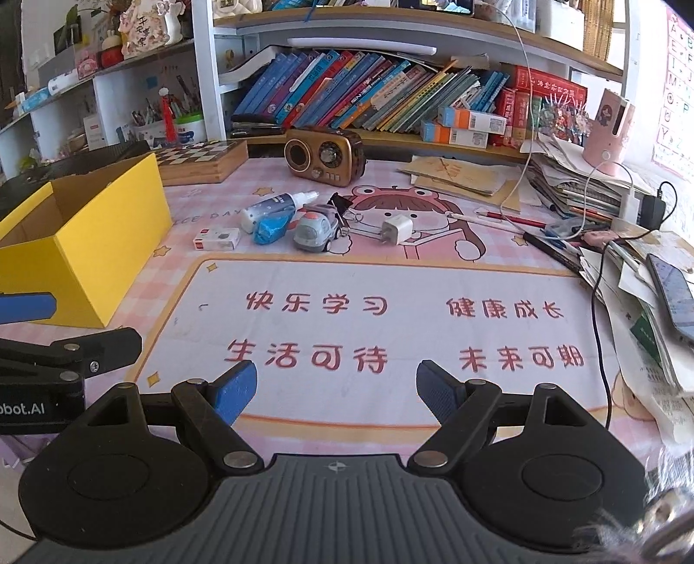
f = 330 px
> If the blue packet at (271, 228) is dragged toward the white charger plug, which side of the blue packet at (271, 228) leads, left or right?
right
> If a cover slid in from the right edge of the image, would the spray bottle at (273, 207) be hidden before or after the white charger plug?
after
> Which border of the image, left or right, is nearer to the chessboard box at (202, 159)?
left
